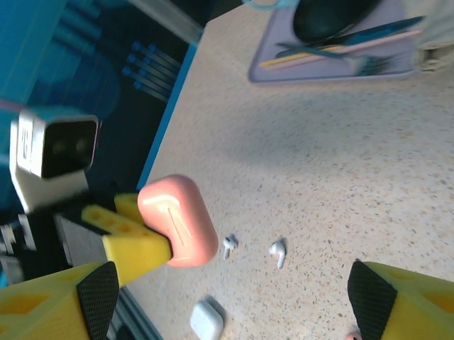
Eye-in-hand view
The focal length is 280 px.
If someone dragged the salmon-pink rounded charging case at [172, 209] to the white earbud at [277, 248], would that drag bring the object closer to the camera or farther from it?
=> farther
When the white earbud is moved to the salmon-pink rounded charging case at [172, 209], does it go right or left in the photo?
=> left
